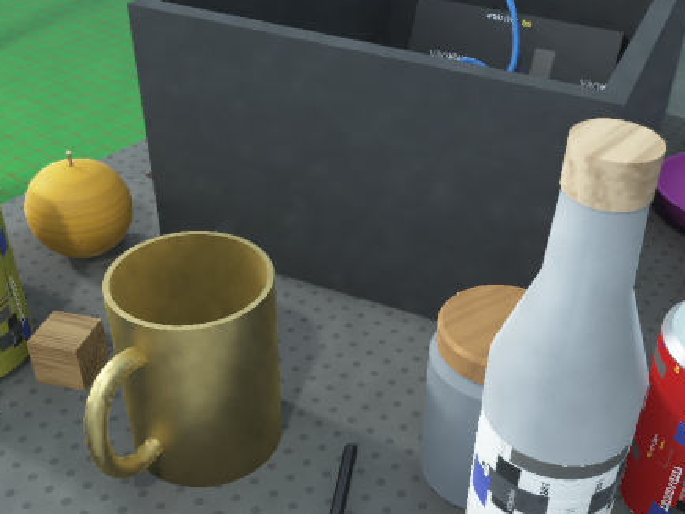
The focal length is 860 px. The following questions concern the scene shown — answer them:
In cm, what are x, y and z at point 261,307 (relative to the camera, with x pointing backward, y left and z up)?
(-40.4, 3.8, -2.4)

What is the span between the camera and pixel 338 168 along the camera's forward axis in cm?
52.8

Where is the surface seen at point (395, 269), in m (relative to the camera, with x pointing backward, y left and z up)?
(-0.549, -0.034, -0.008)

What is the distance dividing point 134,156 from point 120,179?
0.139 meters

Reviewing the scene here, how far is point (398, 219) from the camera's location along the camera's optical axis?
0.527 m

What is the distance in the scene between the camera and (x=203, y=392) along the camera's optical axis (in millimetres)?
407

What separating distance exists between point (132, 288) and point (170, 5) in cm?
18.9

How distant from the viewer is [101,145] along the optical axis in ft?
7.474

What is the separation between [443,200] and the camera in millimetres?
505

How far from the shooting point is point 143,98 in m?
0.567

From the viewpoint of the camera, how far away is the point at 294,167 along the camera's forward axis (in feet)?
1.778

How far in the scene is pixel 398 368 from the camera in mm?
519

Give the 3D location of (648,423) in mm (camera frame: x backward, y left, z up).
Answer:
(-396, -145, -79)

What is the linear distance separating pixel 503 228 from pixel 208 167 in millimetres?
201

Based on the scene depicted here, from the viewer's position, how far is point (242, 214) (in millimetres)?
582
